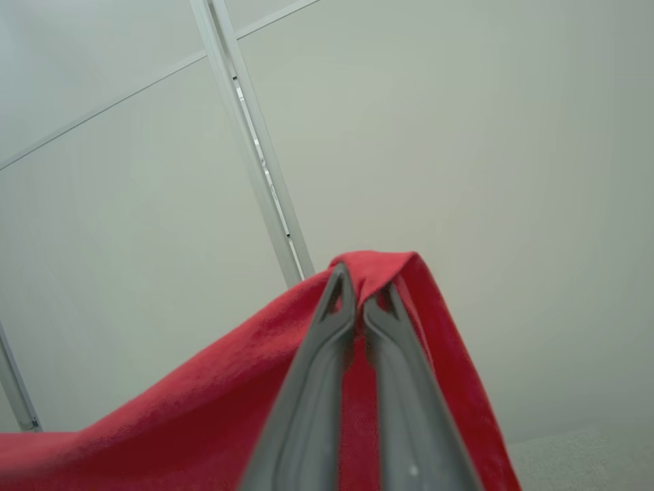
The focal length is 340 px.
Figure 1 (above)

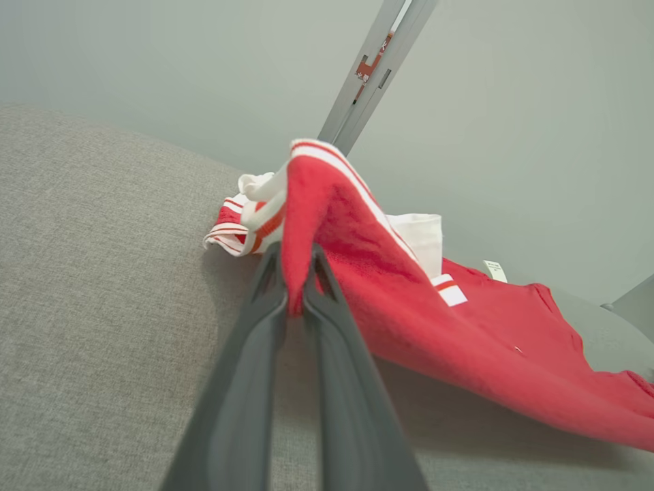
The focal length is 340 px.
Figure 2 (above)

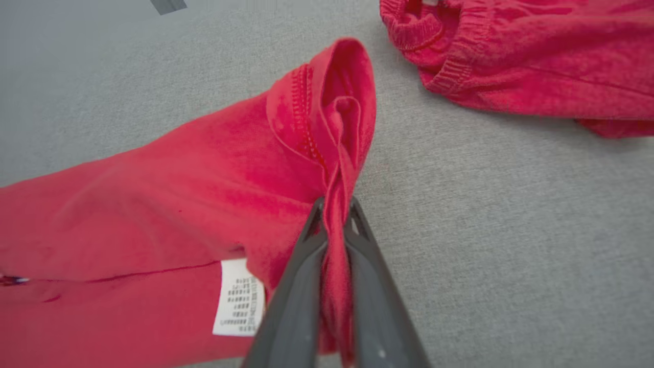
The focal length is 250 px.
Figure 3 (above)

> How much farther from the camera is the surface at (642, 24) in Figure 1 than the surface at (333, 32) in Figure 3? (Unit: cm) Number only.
35.9
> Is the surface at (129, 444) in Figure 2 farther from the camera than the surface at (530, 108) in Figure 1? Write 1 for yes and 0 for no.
0
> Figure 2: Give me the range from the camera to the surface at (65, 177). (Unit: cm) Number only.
23.7
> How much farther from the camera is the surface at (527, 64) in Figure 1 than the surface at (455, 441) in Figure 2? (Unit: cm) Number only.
41.4
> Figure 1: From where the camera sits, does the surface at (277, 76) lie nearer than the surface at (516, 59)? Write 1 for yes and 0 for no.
0
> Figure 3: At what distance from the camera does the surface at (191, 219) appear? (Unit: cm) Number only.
13.9
